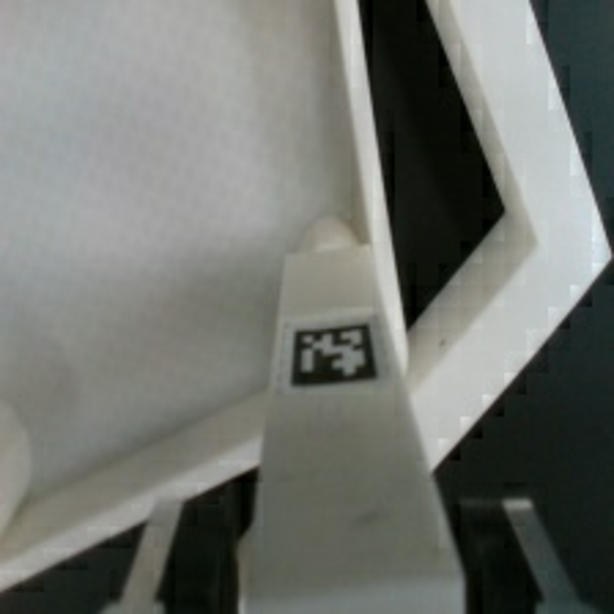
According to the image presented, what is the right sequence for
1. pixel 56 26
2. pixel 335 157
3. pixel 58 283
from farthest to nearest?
pixel 58 283
pixel 56 26
pixel 335 157

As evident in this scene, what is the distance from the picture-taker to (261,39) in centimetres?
16.1

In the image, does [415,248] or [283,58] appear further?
[415,248]

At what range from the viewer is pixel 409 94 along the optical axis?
170 millimetres

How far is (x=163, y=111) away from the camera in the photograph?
171mm

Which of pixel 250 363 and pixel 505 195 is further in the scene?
pixel 250 363

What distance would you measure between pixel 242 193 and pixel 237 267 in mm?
19

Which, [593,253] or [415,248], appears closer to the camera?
[593,253]

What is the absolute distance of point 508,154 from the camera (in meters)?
0.15

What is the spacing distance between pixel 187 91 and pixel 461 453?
148mm

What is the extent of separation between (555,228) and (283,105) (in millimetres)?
98

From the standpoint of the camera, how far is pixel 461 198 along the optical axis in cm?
17.6

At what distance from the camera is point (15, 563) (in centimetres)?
18.9

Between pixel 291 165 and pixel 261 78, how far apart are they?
0.03 metres

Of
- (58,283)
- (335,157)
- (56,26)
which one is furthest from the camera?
(58,283)

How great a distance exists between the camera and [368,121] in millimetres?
145

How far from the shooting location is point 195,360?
0.622 ft

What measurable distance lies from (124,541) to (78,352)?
0.06 m

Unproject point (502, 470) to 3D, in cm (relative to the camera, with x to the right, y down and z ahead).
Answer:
(8.9, 4.4, 20.1)

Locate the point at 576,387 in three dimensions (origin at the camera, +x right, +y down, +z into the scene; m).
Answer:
(0.118, 0.022, 0.194)

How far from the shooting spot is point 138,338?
7.46 inches

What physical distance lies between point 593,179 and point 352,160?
0.10m

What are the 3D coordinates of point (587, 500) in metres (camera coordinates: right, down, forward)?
(0.130, 0.052, 0.204)
